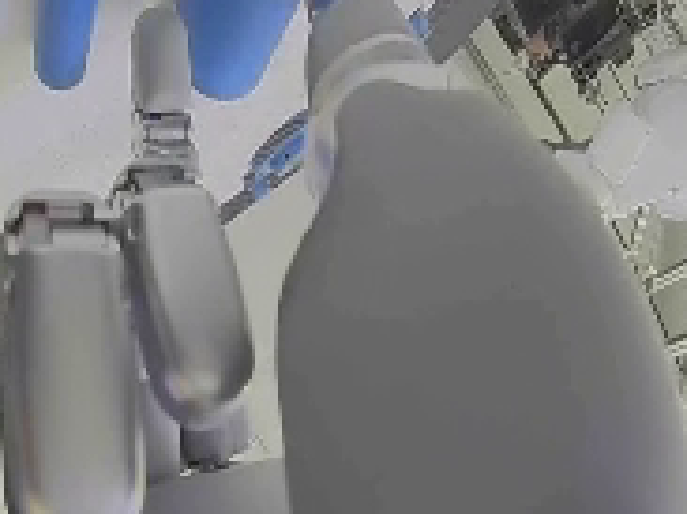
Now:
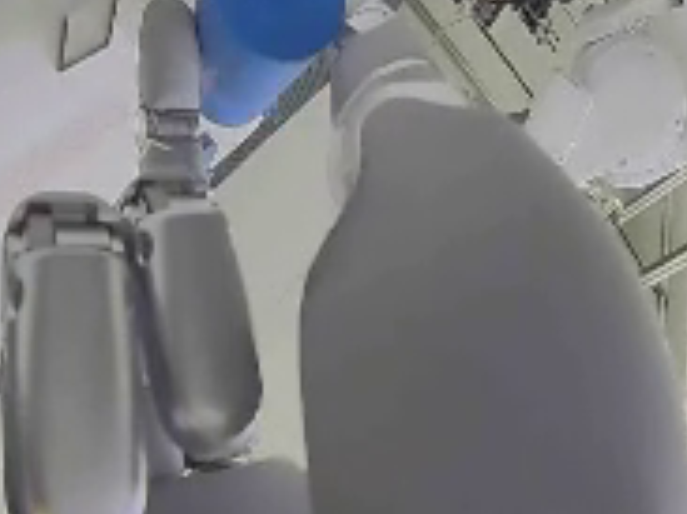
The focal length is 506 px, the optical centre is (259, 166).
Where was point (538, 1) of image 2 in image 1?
[590, 61]
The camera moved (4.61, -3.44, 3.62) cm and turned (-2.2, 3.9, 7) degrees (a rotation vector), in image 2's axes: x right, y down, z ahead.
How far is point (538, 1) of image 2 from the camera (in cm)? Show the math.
In image 1: (590, 61)
Lens distortion: too large to triangulate
Estimated depth ≈ 185.9 cm
